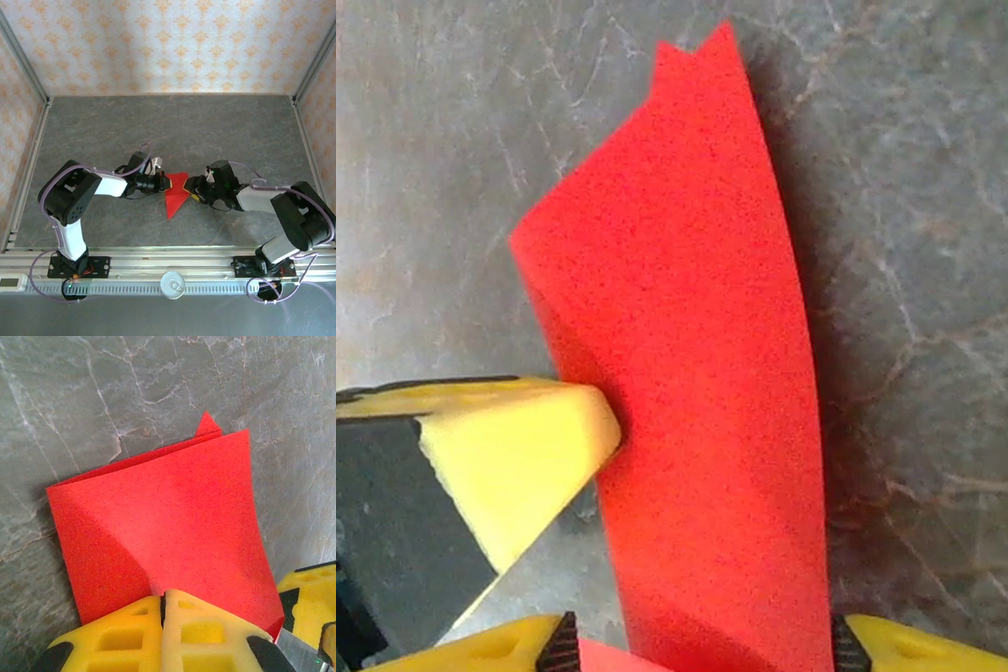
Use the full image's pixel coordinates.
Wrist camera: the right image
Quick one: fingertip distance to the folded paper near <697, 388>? About 4.6 centimeters.
